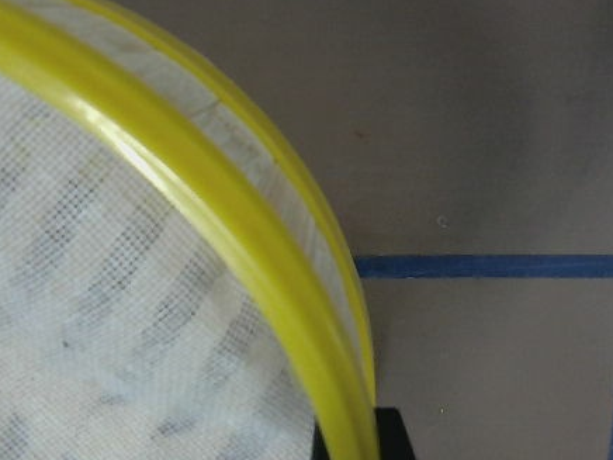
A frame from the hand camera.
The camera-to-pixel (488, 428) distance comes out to twenty-nine centimetres.
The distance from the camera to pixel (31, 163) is fourteen centimetres.
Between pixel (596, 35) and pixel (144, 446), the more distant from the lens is pixel (596, 35).
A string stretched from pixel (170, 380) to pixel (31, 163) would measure six centimetres.
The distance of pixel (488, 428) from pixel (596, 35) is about seventeen centimetres.
